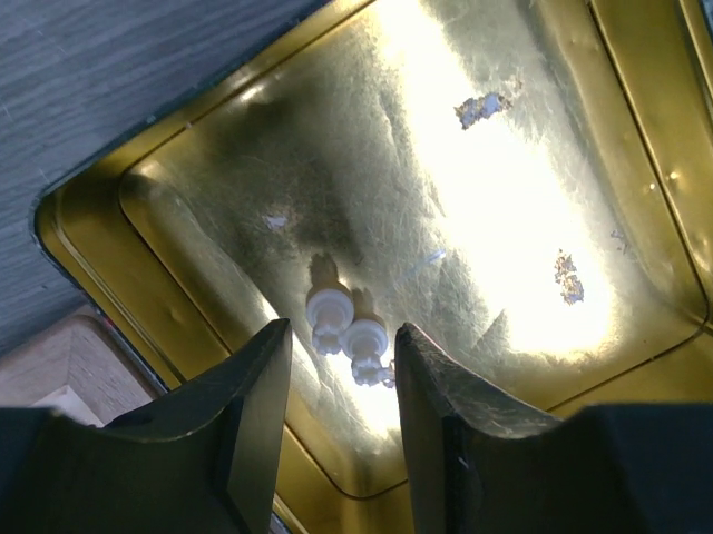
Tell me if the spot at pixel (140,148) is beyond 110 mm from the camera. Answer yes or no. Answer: yes
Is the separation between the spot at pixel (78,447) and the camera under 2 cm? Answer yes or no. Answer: no
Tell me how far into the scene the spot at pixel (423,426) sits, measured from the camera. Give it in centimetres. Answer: roughly 8.5 cm
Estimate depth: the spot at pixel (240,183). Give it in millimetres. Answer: roughly 170 mm
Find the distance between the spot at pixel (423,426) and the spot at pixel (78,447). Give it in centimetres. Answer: roughly 6.0 cm
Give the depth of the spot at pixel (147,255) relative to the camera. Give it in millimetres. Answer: roughly 173 mm
